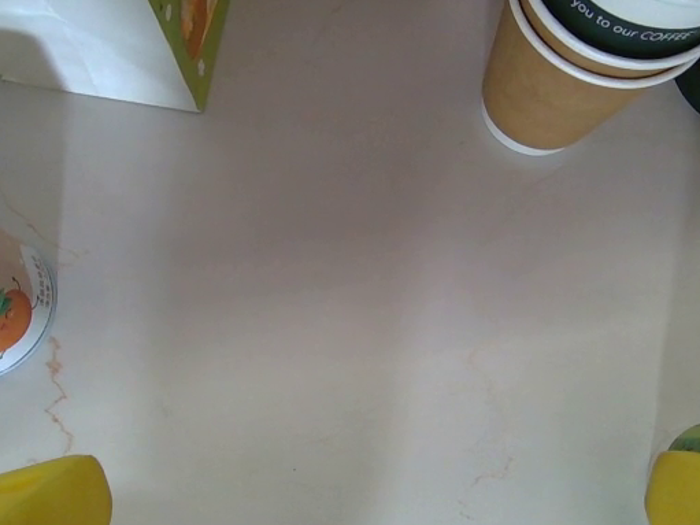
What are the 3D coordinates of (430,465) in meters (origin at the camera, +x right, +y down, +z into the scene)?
(0.039, 0.099, 0.257)

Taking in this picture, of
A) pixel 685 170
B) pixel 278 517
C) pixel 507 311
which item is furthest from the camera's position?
pixel 685 170

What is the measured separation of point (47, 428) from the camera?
25.5 centimetres

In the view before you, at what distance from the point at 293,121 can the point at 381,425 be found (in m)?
0.168

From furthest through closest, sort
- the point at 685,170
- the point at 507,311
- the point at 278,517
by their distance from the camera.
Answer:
the point at 685,170 > the point at 507,311 > the point at 278,517

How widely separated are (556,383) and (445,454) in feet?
0.223

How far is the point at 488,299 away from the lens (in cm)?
27.9

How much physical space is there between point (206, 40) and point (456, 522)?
27.5 centimetres

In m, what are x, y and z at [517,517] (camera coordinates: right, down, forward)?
(0.081, 0.123, 0.253)

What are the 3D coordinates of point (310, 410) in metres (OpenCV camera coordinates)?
(-0.019, 0.072, 0.262)

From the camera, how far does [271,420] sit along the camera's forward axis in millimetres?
260

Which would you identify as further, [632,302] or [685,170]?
[685,170]

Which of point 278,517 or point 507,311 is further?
point 507,311

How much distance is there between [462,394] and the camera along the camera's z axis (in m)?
0.267

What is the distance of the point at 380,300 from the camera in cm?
27.7

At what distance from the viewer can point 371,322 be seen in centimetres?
27.4

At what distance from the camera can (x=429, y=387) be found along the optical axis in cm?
26.7

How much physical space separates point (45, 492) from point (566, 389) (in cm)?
24.7

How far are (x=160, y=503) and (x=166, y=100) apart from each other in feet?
0.662

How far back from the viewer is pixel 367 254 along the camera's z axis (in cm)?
28.2

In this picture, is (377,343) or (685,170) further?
(685,170)

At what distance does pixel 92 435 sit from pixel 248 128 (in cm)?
17.4

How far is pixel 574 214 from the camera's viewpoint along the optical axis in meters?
0.293
